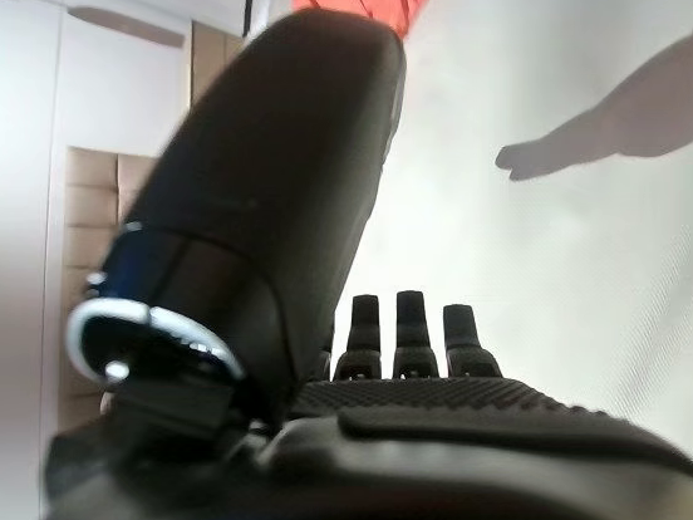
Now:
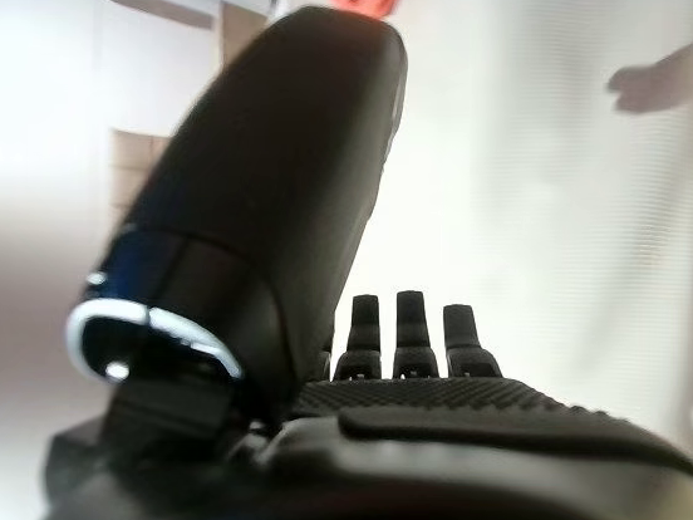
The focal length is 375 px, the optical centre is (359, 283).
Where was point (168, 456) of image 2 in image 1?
on the gripper
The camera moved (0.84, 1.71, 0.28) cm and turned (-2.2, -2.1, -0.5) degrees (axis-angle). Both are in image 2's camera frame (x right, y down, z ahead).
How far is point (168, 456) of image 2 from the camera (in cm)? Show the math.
Match in image 1: it moves with the camera, so can't triangulate
Estimated depth ≈ 5.0 cm
